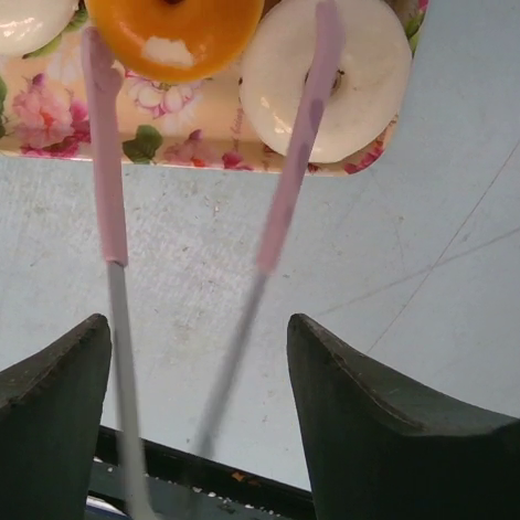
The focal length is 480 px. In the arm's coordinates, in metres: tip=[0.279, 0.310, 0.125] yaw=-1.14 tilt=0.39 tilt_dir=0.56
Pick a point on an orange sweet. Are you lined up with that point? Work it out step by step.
Orange sweet: pixel (176, 39)
Spot straight below the gripper: (209, 192)
Offset right in the image ≈ -0.011 m
Offset up in the image ≈ 0.077 m
Image right, in the arm's axes = (cos(yaw), sin(yaw)) = (cos(-1.14), sin(-1.14)) = (0.418, -0.909)
Image up, in the arm's axes = (-sin(yaw), cos(yaw)) = (0.909, 0.418)
Move = offset right · image right + offset up · image up = -0.011 · (0.418, -0.909) + 0.077 · (0.909, 0.418) = (0.065, 0.042) m
Goal = tip + move = (0.279, 0.310) + (0.065, 0.042) = (0.344, 0.352) m
Length of the move = √(0.065² + 0.042²) = 0.077 m
Lined up (within 0.02 m)? 0.077 ≥ 0.02, so no
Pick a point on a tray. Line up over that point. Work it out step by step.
Tray: pixel (10, 104)
Spot straight below the gripper: (209, 192)
Offset right in the image ≈ -0.097 m
Offset up in the image ≈ 0.048 m
Image right, in the arm's axes = (cos(yaw), sin(yaw)) = (cos(-1.14), sin(-1.14)) = (0.418, -0.909)
Image up, in the arm's axes = (-sin(yaw), cos(yaw)) = (0.909, 0.418)
Move = offset right · image right + offset up · image up = -0.097 · (0.418, -0.909) + 0.048 · (0.909, 0.418) = (0.003, 0.108) m
Goal = tip + move = (0.279, 0.310) + (0.003, 0.108) = (0.282, 0.418) m
Length of the move = √(0.003² + 0.108²) = 0.108 m
Lined up already (within 0.02 m)? 0.108 ≥ 0.02, so no
